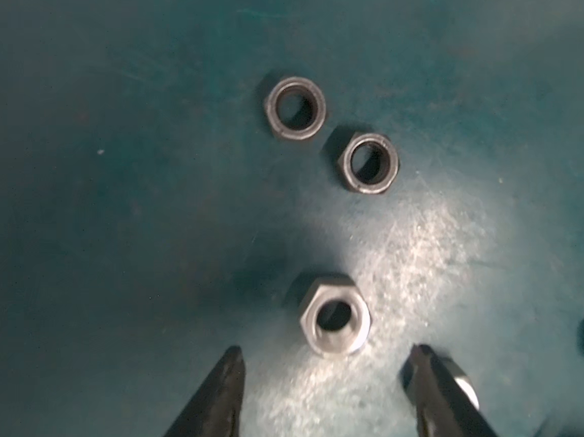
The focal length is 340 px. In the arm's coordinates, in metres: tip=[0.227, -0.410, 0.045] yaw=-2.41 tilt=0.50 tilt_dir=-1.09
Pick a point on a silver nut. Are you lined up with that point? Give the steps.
Silver nut: pixel (334, 316)
Where the gripper would land: (314, 332)
Gap right in the picture ≈ 0.008 m
Gap up in the picture ≈ 0.003 m
Picture right, in the arm's axes = (cos(yaw), sin(yaw)) = (cos(-2.41), sin(-2.41)) = (-0.744, -0.668)
Picture up, in the arm's axes = (-sin(yaw), cos(yaw)) = (0.668, -0.744)
Move = gap right × picture right + gap up × picture up = 0.008 × (-0.744, -0.668) + 0.003 × (0.668, -0.744) = (-0.004, -0.008) m
New position = tip + move = (0.227, -0.410) + (-0.004, -0.008) = (0.223, -0.418) m
Length of the move = √((-0.004)² + (-0.008)²) = 0.009 m
Lined up (within 0.02 m)? 0.009 < 0.02, so yes
